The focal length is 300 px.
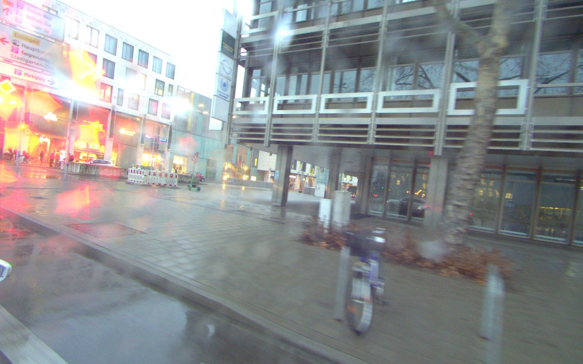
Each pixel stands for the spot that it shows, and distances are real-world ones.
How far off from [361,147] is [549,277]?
799cm

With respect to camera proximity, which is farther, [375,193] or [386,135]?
[375,193]

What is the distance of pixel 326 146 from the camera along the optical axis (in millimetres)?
14075

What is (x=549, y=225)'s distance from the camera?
78.5 ft

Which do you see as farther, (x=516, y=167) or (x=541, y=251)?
(x=516, y=167)

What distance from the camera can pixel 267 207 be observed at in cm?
1506

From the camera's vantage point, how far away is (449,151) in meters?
11.6

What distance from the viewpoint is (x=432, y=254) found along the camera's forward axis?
21.4 feet

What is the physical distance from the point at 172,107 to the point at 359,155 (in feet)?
158

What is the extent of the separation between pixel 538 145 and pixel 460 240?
6208 millimetres

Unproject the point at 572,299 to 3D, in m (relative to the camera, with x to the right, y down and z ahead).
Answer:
(4.94, 1.87, 5.29)

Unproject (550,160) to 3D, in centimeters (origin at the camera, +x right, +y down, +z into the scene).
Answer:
(937, -102, 1092)

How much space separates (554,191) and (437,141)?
17.8m

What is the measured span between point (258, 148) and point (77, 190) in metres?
9.25

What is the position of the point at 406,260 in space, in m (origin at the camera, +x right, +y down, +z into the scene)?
(2.38, 1.41, 6.27)

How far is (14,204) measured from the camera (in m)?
8.19

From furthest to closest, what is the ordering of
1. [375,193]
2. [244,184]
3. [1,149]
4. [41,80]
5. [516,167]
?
1. [244,184]
2. [1,149]
3. [375,193]
4. [516,167]
5. [41,80]

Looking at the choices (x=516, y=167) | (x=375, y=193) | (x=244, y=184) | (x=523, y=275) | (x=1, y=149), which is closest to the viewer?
(x=523, y=275)

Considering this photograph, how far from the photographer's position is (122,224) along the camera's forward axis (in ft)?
23.2

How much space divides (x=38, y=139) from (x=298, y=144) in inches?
2030

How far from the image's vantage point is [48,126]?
4262 centimetres

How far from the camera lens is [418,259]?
21.6ft

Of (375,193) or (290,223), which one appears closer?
(290,223)
